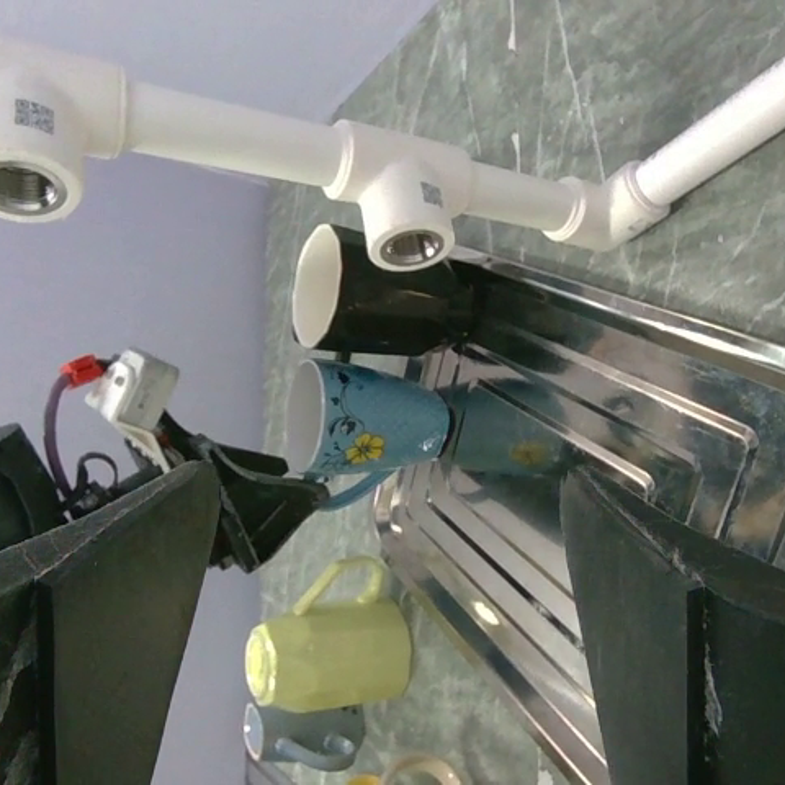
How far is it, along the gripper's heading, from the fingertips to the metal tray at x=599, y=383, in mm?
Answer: 180 mm
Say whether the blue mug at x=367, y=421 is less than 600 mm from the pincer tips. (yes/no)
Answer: yes
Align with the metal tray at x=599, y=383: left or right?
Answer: right
